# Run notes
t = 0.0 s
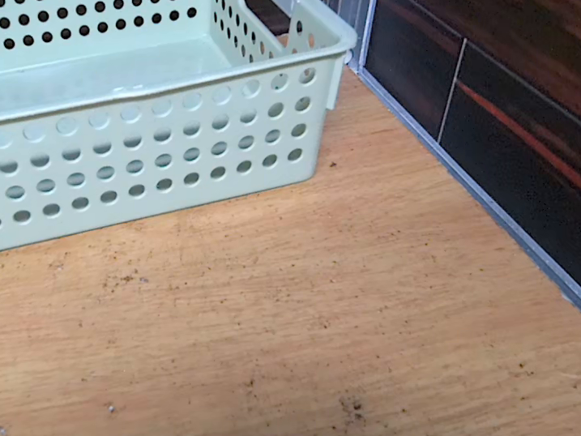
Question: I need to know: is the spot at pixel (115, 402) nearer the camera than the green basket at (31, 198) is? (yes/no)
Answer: Yes

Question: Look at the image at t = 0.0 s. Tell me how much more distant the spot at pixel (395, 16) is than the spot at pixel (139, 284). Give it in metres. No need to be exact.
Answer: 0.20

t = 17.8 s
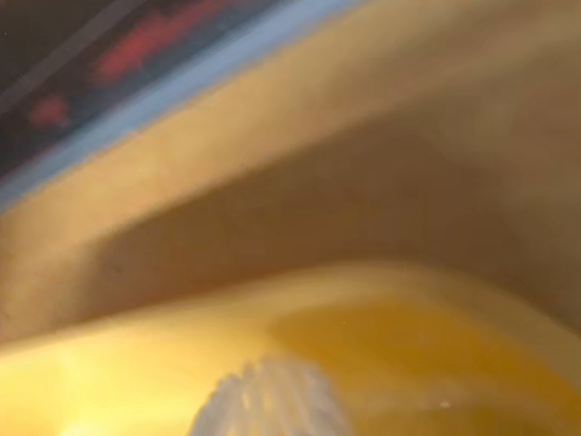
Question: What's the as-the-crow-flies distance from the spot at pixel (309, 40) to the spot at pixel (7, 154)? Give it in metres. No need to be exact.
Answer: 0.24

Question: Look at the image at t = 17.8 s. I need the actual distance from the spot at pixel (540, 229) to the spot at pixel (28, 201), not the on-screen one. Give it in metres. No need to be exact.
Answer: 0.26

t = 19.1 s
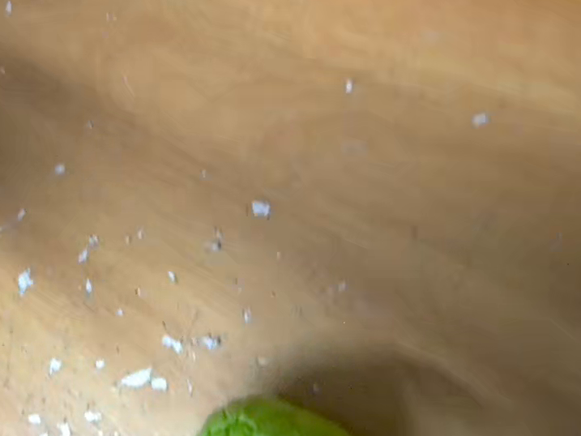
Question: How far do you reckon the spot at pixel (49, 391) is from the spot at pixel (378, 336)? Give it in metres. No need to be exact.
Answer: 0.14

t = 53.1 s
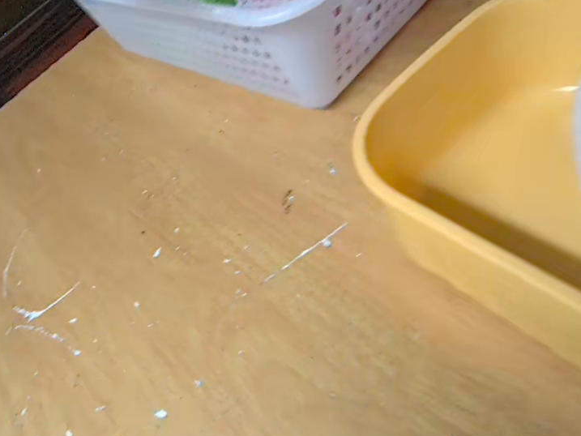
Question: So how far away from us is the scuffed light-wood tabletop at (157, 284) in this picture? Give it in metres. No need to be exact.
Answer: 0.35

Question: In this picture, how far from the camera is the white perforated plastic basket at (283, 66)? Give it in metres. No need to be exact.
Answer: 0.36

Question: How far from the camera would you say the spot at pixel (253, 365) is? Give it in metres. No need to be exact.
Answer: 0.30

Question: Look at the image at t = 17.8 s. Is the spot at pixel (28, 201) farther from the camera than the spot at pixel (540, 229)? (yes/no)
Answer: Yes

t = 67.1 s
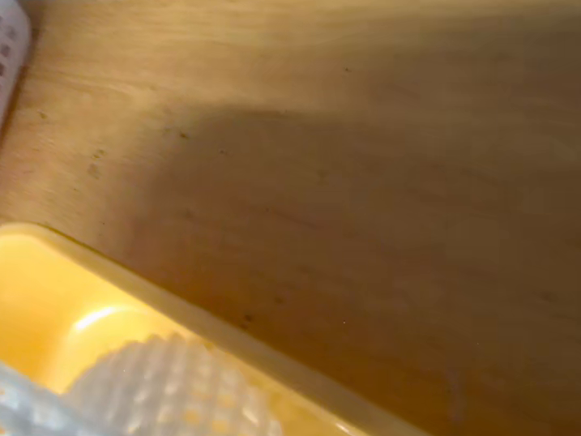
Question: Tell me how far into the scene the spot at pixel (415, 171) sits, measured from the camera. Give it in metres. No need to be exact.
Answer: 0.19

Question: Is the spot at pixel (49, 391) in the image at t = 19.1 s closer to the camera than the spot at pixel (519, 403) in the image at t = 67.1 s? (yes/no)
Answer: No

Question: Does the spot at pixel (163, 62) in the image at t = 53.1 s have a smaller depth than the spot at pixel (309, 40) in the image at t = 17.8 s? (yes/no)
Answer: No

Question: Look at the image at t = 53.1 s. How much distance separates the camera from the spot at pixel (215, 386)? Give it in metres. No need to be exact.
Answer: 0.30

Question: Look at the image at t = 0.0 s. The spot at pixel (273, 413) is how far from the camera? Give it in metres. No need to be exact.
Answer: 0.22

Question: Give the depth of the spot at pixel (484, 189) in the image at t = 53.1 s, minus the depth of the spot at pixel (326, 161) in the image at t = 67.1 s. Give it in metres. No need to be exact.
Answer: 0.13

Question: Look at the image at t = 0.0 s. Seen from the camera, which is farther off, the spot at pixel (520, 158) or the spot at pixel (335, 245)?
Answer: spot at pixel (520, 158)

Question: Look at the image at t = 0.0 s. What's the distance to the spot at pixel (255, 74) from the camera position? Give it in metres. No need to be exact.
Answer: 0.27

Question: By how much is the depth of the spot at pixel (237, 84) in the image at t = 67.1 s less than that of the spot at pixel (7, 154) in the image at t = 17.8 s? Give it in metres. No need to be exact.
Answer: 0.12

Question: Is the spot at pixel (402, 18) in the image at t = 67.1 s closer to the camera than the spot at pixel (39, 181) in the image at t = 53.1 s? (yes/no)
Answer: Yes

